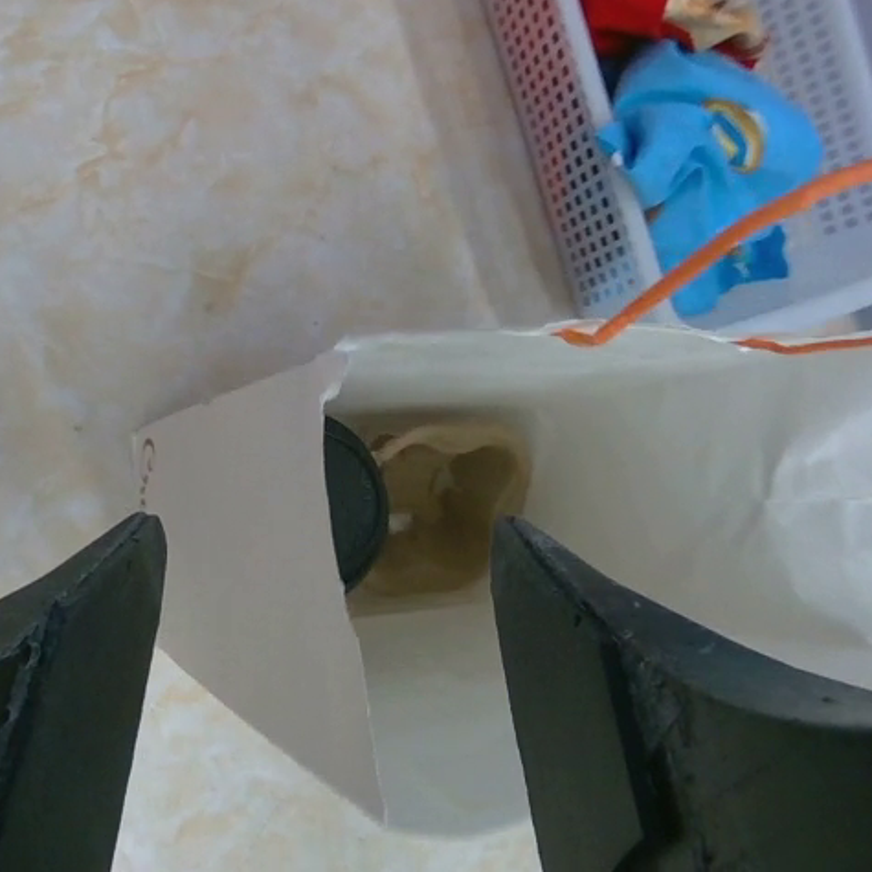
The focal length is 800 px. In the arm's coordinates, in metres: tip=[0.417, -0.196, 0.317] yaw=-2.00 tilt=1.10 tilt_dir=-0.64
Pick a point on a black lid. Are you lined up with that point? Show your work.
Black lid: pixel (358, 494)
Where the gripper would land if lowered vertically: (107, 561)
Offset right in the image ~ 0.086 m
Offset up in the image ~ 0.027 m
Image right, in the arm's axes = (cos(yaw), sin(yaw)) = (cos(-2.00), sin(-2.00)) = (-0.416, -0.909)
Image up, in the arm's axes = (-sin(yaw), cos(yaw)) = (0.909, -0.416)
Move = offset right * image right + offset up * image up = 0.086 * (-0.416, -0.909) + 0.027 * (0.909, -0.416) = (-0.011, -0.089) m
Target = tip + move = (0.417, -0.196) + (-0.011, -0.089) = (0.406, -0.285) m
Distance to move = sqrt((-0.011)**2 + (-0.089)**2) = 0.090 m
Lined up (within 0.02 m)? 0.090 >= 0.02, so no
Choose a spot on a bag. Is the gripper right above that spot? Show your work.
Bag: pixel (726, 485)
Where the gripper would land if lowered vertically: (107, 561)
Offset right in the image ~ 0.211 m
Offset up in the image ~ 0.029 m
Image right, in the arm's axes = (cos(yaw), sin(yaw)) = (cos(-2.00), sin(-2.00)) = (-0.416, -0.909)
Image up, in the arm's axes = (-sin(yaw), cos(yaw)) = (0.909, -0.416)
Move = offset right * image right + offset up * image up = 0.211 * (-0.416, -0.909) + 0.029 * (0.909, -0.416) = (-0.061, -0.204) m
Target = tip + move = (0.417, -0.196) + (-0.061, -0.204) = (0.356, -0.400) m
Distance to move = sqrt((-0.061)**2 + (-0.204)**2) = 0.213 m
Lined up (within 0.02 m)? 0.213 >= 0.02, so no
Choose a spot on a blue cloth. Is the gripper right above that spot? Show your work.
Blue cloth: pixel (715, 142)
Where the gripper would land if lowered vertically: (107, 561)
Offset right in the image ~ 0.294 m
Offset up in the image ~ 0.230 m
Image right, in the arm's axes = (cos(yaw), sin(yaw)) = (cos(-2.00), sin(-2.00)) = (-0.416, -0.909)
Image up, in the arm's axes = (-sin(yaw), cos(yaw)) = (0.909, -0.416)
Move = offset right * image right + offset up * image up = 0.294 * (-0.416, -0.909) + 0.230 * (0.909, -0.416) = (0.087, -0.363) m
Target = tip + move = (0.417, -0.196) + (0.087, -0.363) = (0.504, -0.559) m
Distance to move = sqrt(0.087**2 + (-0.363)**2) = 0.373 m
Lined up (within 0.02 m)? 0.373 >= 0.02, so no
